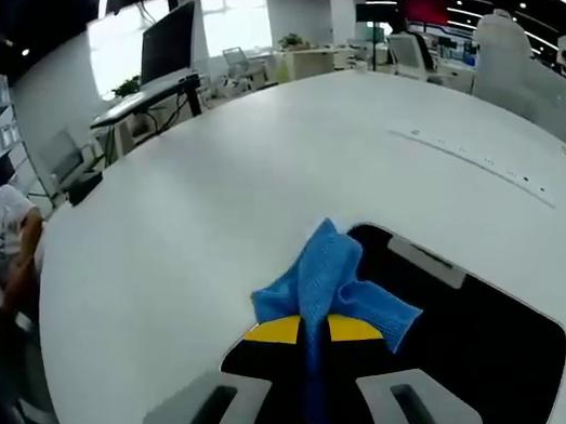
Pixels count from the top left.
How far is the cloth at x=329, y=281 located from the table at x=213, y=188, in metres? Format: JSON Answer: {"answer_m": 0.187}
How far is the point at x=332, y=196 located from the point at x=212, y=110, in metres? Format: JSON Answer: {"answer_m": 0.480}
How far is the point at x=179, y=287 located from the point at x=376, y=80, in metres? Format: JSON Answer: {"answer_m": 0.796}
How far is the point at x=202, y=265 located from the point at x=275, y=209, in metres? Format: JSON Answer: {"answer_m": 0.084}
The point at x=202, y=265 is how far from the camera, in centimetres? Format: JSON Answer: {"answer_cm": 17.6}
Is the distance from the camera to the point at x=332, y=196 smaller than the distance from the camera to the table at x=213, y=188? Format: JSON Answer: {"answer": true}
